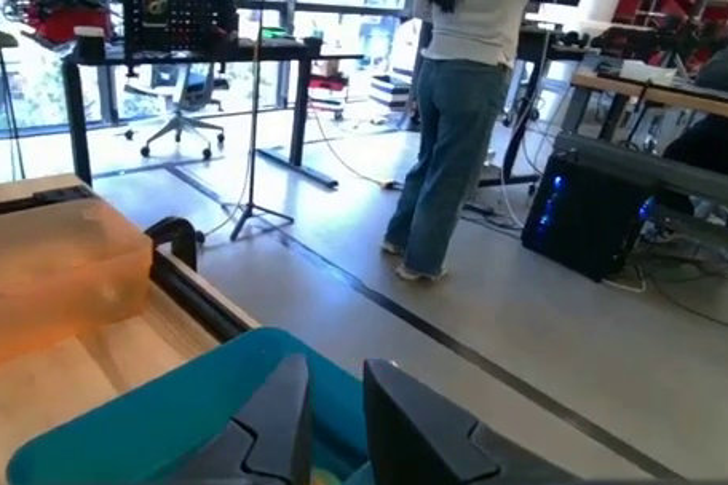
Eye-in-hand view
Which way should you move, and how far in each direction, so you point directly at the teal bin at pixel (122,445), in cm? Count right and up as positive.
=> -11.6, -13.9
How much reach is still needed along the approach axis to get level with the teal bin, in cm?
=> 15.7
